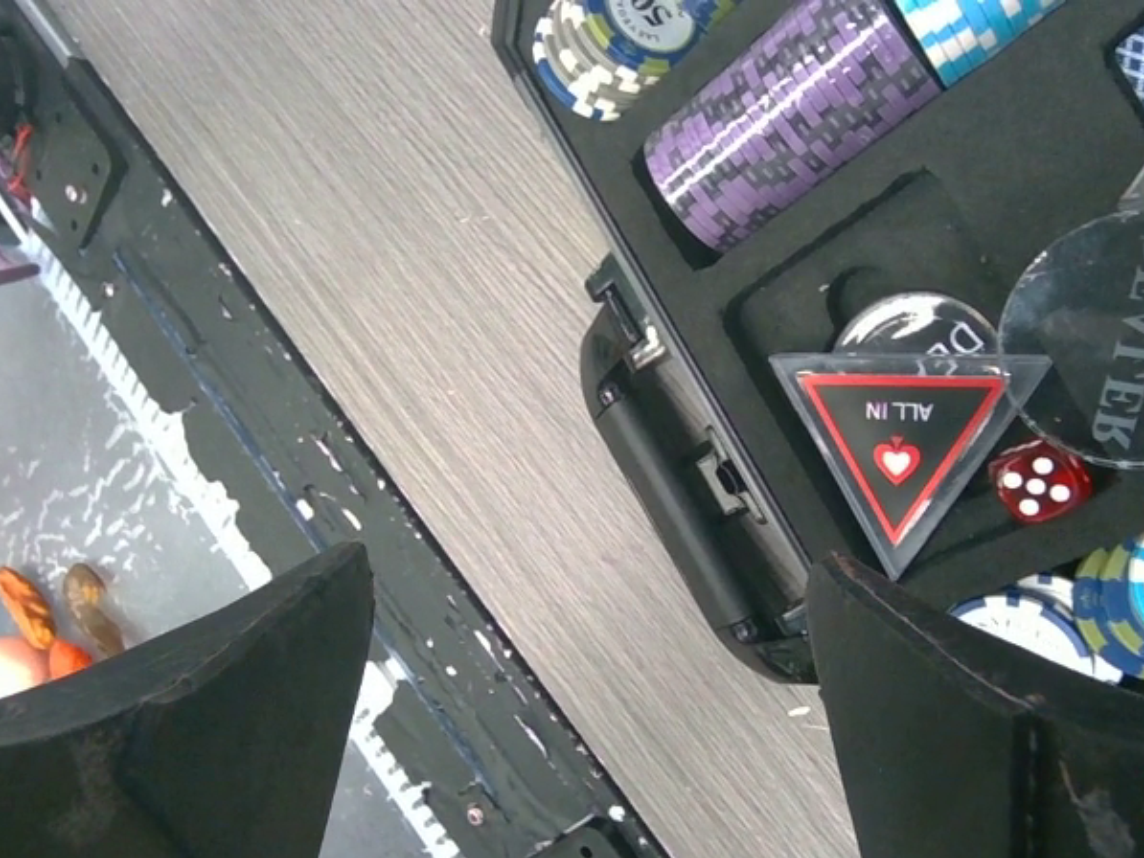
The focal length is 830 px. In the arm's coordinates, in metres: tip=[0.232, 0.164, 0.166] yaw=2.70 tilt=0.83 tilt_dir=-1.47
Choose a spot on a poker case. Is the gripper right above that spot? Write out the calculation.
Poker case: at (1010, 163)
Spot straight below the gripper: (769, 473)
Offset right in the picture ~ 0.057 m
Offset up in the picture ~ 0.080 m
Picture right, in the arm's axes = (cos(yaw), sin(yaw)) = (cos(2.70), sin(2.70)) = (-0.904, 0.427)
Picture up, in the arm's axes = (-sin(yaw), cos(yaw)) = (-0.427, -0.904)
Move = offset right * picture right + offset up * picture up = 0.057 * (-0.904, 0.427) + 0.080 * (-0.427, -0.904) = (-0.086, -0.048) m
Goal = tip + move = (0.232, 0.164) + (-0.086, -0.048) = (0.146, 0.116) m
Distance to move = sqrt((-0.086)**2 + (-0.048)**2) = 0.098 m
Lined up (within 0.02 m)? 0.098 >= 0.02, so no
